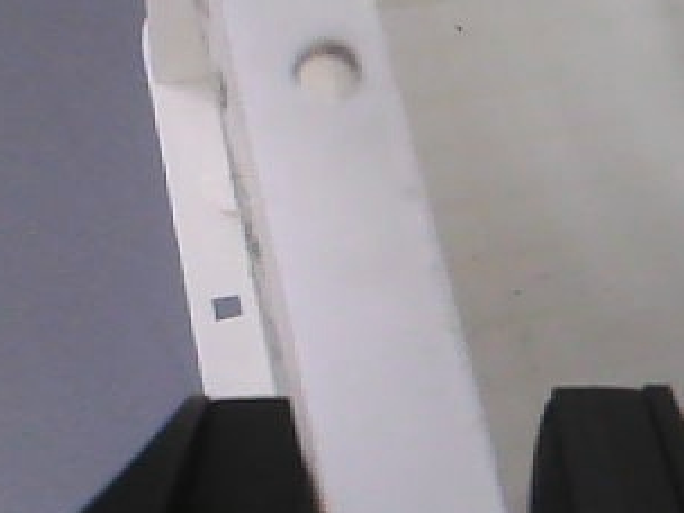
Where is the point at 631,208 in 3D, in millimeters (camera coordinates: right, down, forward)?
(93, -16, 353)

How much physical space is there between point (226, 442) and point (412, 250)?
25mm

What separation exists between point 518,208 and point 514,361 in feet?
0.161

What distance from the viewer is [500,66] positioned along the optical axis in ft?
1.201

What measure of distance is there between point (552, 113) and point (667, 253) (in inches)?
2.32

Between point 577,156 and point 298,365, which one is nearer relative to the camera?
point 298,365

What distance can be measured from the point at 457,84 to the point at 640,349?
105 millimetres

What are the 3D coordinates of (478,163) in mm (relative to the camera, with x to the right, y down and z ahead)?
(44, -30, 358)

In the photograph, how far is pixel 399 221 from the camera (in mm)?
105

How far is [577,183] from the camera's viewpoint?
14.02 inches

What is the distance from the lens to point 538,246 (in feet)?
1.154

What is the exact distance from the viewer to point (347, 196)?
105 mm

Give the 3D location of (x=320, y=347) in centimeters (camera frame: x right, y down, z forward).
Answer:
(-0.2, 0.8, 10.1)

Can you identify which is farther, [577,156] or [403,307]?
[577,156]

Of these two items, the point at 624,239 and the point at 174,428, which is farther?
the point at 624,239

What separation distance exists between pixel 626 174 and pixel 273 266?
273 millimetres

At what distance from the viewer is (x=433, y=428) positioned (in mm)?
100

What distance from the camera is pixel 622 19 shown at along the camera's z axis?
370mm

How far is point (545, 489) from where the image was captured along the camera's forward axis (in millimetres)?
104

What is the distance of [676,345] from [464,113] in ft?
0.330

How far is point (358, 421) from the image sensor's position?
0.326 feet
